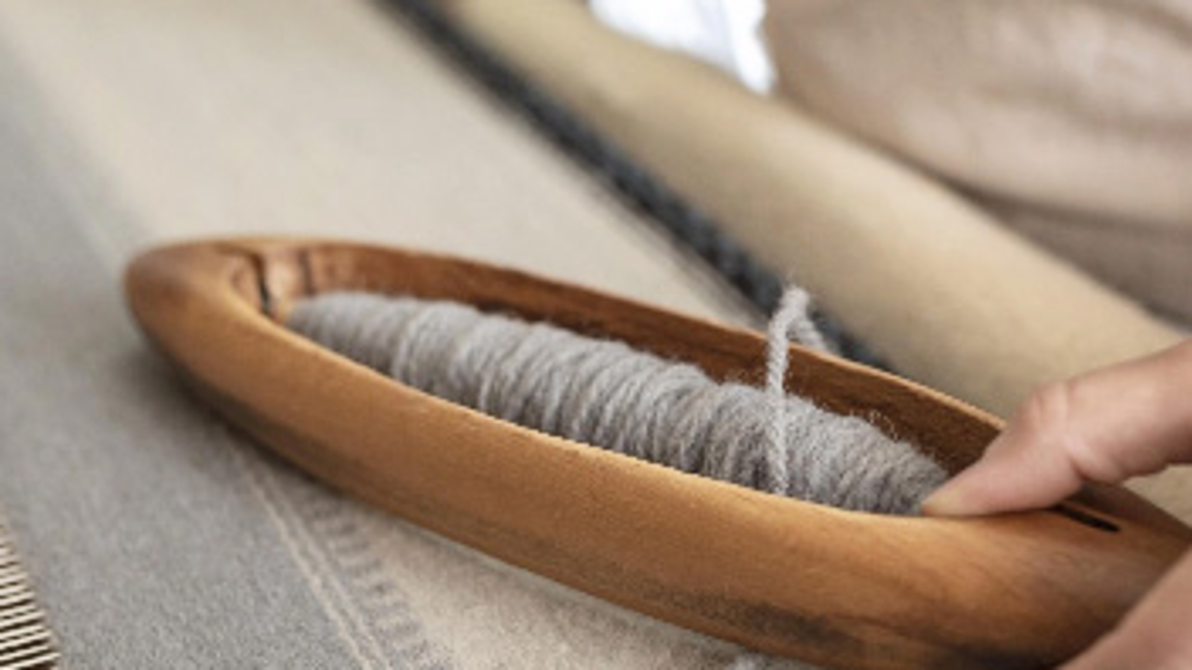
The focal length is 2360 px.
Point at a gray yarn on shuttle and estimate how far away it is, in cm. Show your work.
Position in the image: (621, 400)
Endpoints: (289, 313), (932, 488)
Size in pixels = sqrt((932 - 289)**2 + (488 - 313)**2) = 666 px
Real size ~ 10.5 cm
Depth = focal length * real size / size in pixels = 2360 * 10.5 / 666 = 37.2 cm
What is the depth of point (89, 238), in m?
0.511
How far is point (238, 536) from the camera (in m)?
0.397
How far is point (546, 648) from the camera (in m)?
0.362
